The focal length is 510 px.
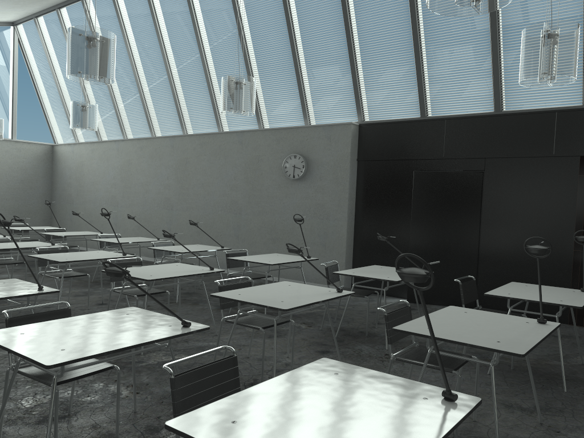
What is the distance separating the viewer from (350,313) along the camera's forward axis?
6134 millimetres

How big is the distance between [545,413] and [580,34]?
4357mm

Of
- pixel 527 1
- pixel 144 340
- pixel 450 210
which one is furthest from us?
pixel 450 210

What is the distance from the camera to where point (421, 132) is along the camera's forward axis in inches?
277

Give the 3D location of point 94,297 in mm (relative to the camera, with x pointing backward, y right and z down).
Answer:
(-6557, -2562, 1017)

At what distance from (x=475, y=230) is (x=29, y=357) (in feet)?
18.8

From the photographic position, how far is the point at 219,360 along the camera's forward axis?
2174 mm

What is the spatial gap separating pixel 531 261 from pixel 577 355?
165 cm

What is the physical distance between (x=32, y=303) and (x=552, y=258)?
20.6 ft

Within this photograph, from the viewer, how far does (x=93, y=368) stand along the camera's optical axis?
2750 mm

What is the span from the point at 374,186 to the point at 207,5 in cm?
427

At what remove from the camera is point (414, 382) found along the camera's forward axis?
6.58ft

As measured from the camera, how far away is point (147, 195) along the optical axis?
1039cm

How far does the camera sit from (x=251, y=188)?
8.65m

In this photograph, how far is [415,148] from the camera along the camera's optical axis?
708 cm

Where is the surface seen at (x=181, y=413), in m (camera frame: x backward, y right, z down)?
(-1.96, -0.43, 0.75)

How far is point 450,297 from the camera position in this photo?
678cm

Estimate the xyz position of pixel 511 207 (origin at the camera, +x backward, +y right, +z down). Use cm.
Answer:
(-632, 275, -14)

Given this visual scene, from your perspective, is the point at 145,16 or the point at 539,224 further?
the point at 145,16

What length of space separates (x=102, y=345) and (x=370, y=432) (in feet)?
4.46

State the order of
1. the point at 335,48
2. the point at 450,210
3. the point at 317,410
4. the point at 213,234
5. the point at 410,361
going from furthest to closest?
the point at 213,234
the point at 335,48
the point at 450,210
the point at 410,361
the point at 317,410

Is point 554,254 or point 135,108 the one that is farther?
point 135,108
